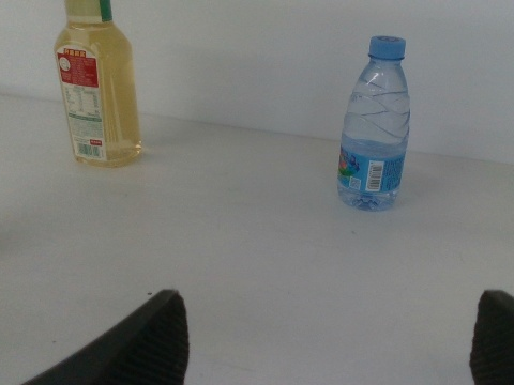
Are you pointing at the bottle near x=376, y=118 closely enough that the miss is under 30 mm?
No.
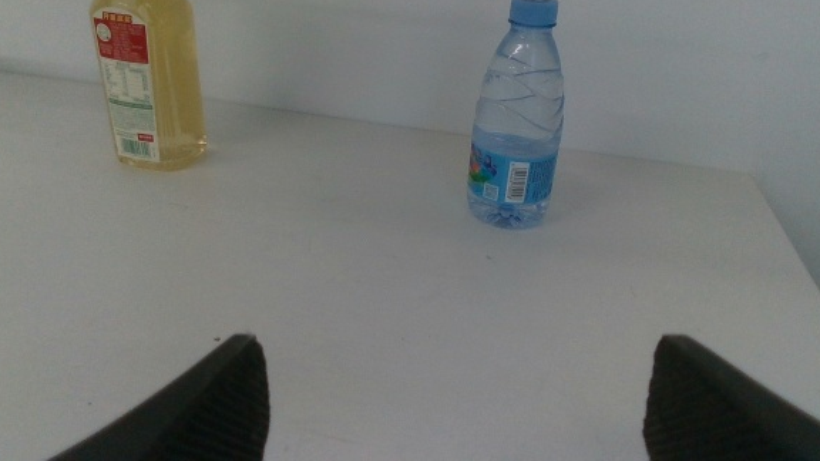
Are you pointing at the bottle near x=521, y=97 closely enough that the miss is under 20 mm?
No.
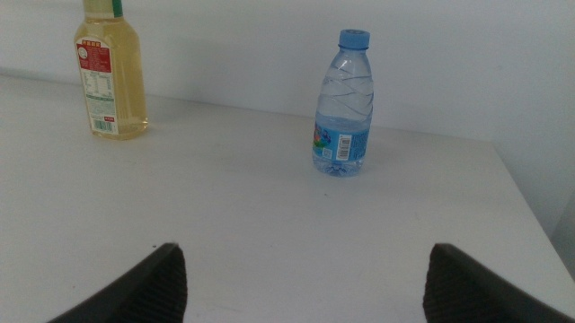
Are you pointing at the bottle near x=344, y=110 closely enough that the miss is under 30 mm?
No.
